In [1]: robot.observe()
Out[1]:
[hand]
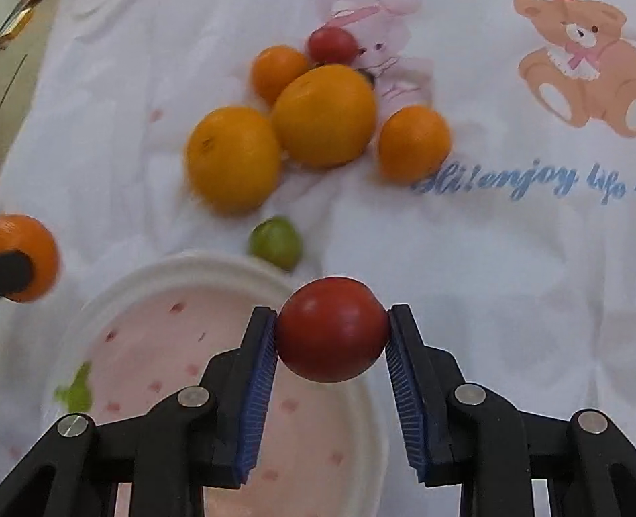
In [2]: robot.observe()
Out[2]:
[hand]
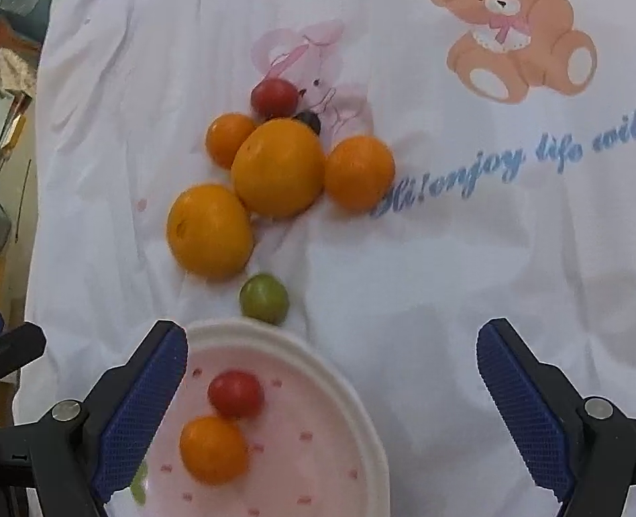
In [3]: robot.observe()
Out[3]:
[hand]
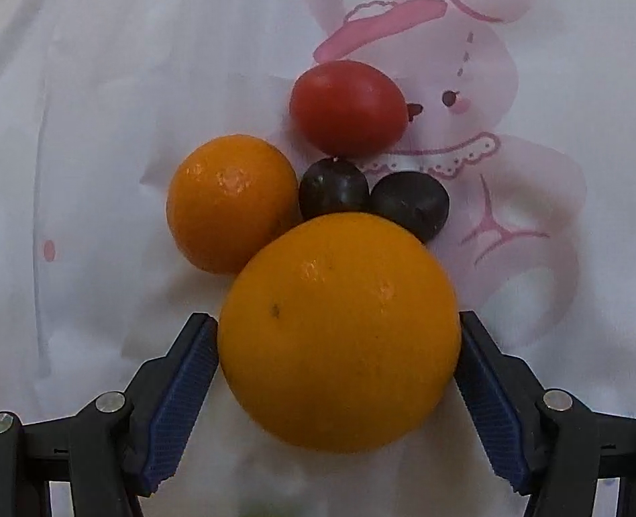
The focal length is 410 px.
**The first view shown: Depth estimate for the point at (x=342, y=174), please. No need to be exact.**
Looking through the camera, the point at (x=342, y=174) is about 24 cm away.

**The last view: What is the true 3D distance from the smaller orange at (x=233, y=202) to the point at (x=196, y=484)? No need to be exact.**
The segment joining the smaller orange at (x=233, y=202) and the point at (x=196, y=484) has a length of 10 cm.

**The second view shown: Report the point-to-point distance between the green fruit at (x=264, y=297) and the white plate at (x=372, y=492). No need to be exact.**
Measured point to point, the green fruit at (x=264, y=297) and the white plate at (x=372, y=492) are 13 cm apart.

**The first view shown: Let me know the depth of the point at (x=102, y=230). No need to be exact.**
The point at (x=102, y=230) sits 26 cm from the camera.

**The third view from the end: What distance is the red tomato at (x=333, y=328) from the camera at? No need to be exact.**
The camera is separated from the red tomato at (x=333, y=328) by 11 cm.

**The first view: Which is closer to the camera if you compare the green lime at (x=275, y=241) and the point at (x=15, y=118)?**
Comparing the green lime at (x=275, y=241) and the point at (x=15, y=118), the smaller distance from the camera belongs to the green lime at (x=275, y=241).

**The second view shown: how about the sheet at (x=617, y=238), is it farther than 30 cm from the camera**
no

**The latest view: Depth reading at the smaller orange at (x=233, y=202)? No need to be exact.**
The camera sees the smaller orange at (x=233, y=202) at a depth of 11 cm.

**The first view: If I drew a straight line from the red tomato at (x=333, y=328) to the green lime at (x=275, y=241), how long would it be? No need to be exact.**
The green lime at (x=275, y=241) lies at a distance from the red tomato at (x=333, y=328) of about 12 cm.

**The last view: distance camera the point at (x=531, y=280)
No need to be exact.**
In camera coordinates, the point at (x=531, y=280) has a depth of 11 cm.

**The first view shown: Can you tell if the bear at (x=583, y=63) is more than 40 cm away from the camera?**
no

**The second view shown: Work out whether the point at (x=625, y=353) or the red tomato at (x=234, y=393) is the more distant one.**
Of the point at (x=625, y=353) and the red tomato at (x=234, y=393), the one sitting further away is the red tomato at (x=234, y=393).

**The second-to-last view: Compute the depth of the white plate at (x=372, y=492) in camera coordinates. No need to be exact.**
In camera coordinates, the white plate at (x=372, y=492) has a depth of 18 cm.

